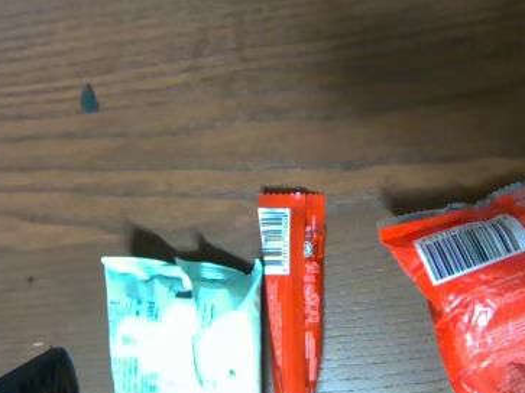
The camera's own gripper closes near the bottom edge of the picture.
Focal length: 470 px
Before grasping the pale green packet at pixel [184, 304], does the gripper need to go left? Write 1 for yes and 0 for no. 1
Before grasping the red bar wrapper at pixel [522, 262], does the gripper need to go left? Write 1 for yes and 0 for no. 0
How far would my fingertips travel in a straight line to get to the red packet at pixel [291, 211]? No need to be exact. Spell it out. one hundred forty millimetres
